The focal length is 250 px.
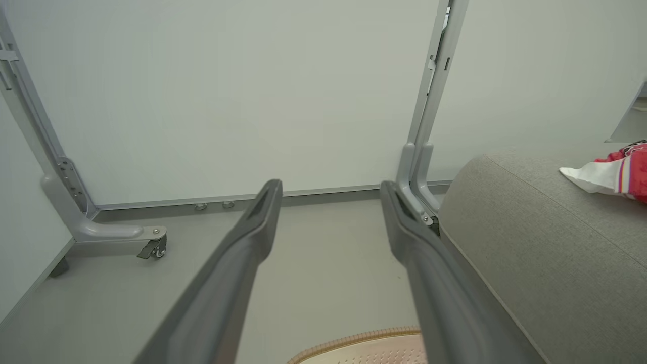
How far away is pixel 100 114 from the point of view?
0.57 metres

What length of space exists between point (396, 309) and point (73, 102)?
2.901 ft

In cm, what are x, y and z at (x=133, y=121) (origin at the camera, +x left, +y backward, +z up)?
(46.6, -59.0, 13.0)

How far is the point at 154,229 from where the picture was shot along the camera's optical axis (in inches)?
24.67

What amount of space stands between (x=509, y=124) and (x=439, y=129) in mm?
283

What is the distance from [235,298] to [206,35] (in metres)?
0.63

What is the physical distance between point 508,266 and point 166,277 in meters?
0.76

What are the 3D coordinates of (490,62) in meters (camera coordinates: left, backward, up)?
(-0.490, -0.714, 0.330)

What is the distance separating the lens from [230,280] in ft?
0.22

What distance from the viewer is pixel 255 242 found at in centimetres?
7.9

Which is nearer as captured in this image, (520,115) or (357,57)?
(357,57)

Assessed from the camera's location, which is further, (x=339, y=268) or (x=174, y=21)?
(x=339, y=268)

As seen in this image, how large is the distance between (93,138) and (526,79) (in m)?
1.25

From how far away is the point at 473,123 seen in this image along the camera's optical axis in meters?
0.81

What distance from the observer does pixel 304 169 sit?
0.77 meters

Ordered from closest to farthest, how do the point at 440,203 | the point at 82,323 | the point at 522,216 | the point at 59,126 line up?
the point at 522,216 → the point at 82,323 → the point at 59,126 → the point at 440,203

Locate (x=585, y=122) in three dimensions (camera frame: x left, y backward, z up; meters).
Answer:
(-1.037, -0.929, 0.204)

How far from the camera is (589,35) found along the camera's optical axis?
0.73 metres

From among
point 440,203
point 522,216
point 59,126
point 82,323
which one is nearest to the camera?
point 522,216

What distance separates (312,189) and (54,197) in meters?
0.63

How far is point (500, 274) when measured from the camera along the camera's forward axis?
0.47 m

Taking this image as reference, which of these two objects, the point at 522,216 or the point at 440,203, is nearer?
the point at 522,216

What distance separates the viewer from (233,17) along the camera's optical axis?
0.53m
